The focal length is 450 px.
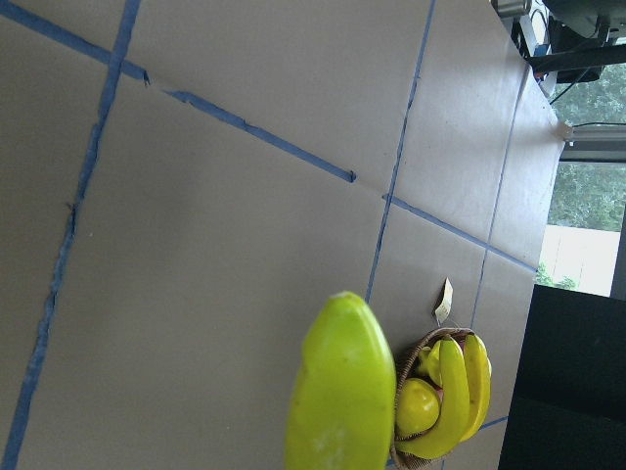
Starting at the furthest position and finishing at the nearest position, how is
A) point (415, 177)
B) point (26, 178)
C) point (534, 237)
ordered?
point (534, 237) > point (415, 177) > point (26, 178)

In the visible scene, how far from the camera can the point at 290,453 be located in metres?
0.148

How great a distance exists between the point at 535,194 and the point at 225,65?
967 mm

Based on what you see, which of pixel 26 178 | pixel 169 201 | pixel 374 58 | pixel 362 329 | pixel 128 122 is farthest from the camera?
pixel 374 58

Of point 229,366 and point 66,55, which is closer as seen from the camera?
point 66,55

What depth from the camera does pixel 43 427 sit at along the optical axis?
1.061ft

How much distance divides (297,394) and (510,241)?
998 mm

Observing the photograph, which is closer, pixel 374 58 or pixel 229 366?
pixel 229 366

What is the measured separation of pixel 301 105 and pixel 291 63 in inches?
1.67

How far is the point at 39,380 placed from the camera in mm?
317

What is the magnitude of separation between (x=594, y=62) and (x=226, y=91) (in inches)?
40.23

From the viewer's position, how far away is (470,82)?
0.775 metres

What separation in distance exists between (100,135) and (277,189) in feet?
0.600

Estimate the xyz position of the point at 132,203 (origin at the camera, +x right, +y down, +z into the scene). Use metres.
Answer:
(-0.140, -0.027, 0.352)

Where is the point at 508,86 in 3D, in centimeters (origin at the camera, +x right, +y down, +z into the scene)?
(38.7, -30.1, 90.5)

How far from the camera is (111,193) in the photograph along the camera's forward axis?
1.112 feet

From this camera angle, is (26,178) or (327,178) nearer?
(26,178)

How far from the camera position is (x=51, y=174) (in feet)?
1.004

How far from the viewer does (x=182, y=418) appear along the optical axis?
41.4 centimetres

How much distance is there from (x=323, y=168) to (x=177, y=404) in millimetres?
285

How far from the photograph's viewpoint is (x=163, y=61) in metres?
0.356

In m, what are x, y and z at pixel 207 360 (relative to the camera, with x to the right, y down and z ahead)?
(-0.099, 0.116, 0.427)

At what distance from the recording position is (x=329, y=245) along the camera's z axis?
541 millimetres
